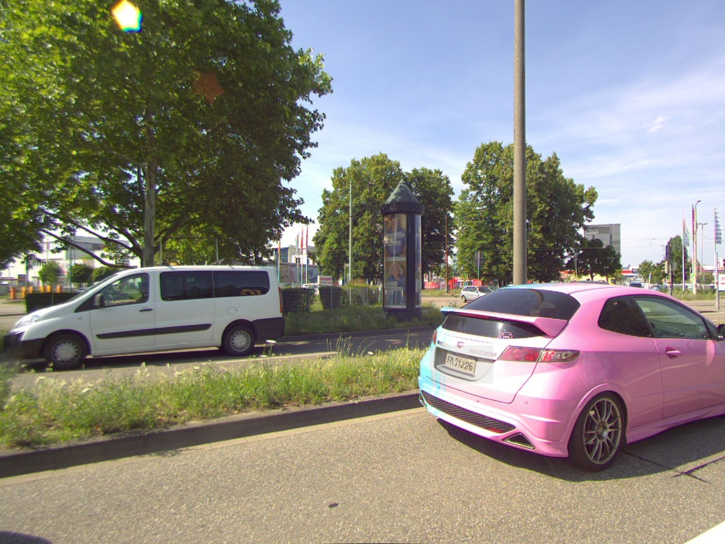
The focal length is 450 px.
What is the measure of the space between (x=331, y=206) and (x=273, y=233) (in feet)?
189

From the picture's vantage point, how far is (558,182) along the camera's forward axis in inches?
2538

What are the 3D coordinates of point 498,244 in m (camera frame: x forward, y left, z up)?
(63.86, -19.62, 3.86)

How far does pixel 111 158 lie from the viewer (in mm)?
16763

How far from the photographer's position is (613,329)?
3.73 metres

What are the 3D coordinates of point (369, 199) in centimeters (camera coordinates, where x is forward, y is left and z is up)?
(7422, -129, 1155)

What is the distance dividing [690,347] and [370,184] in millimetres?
68796

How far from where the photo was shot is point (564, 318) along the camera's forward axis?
3579 mm

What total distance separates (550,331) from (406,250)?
13.2 m

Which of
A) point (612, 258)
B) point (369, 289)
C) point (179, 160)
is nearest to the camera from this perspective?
point (179, 160)

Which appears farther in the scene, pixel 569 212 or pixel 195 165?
pixel 569 212

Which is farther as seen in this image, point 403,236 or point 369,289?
point 369,289

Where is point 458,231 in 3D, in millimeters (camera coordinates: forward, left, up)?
(68610, -14816, 5959)

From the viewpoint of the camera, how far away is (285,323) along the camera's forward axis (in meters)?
10.5

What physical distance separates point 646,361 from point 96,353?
1040cm

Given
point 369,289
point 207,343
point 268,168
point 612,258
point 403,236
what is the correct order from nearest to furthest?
point 207,343 < point 268,168 < point 403,236 < point 369,289 < point 612,258

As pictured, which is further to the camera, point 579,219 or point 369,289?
point 579,219

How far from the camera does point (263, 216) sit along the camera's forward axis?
19872 millimetres

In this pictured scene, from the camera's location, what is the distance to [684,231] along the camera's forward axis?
2554 inches

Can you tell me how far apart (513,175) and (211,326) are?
6.59 metres

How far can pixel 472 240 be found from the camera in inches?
2589

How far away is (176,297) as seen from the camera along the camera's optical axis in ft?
30.5

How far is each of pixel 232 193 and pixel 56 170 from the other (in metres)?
5.13
